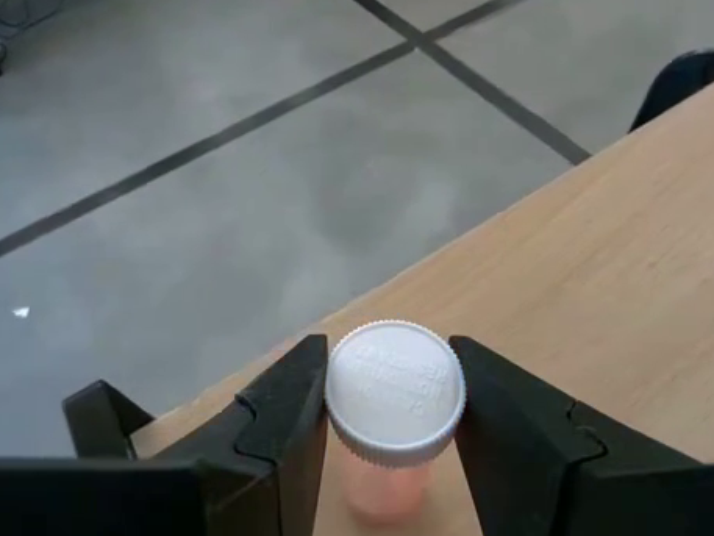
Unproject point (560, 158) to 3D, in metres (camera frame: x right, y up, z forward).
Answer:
(0.593, 0.319, 1.483)

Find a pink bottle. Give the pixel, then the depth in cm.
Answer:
(391,397), 9.0 cm

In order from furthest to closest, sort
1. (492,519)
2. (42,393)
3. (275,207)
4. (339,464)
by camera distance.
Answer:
(275,207)
(42,393)
(339,464)
(492,519)

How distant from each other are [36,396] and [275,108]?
112.2cm

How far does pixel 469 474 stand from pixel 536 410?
0.088 ft

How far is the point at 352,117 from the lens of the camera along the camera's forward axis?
65.61 inches

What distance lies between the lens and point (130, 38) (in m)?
2.06

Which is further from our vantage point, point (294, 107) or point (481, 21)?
point (481, 21)

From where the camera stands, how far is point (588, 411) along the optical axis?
0.07 meters

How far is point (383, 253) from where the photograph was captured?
1.35 metres

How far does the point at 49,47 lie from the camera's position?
208.6 cm

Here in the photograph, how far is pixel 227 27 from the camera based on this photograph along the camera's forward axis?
2.03 m

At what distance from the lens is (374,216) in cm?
142.5

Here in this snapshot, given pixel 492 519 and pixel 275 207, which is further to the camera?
pixel 275 207

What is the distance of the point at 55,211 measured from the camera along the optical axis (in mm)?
1566

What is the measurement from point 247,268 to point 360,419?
132.1cm

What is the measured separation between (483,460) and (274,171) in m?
1.54

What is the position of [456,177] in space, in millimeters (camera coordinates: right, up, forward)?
(290, 263, 1477)
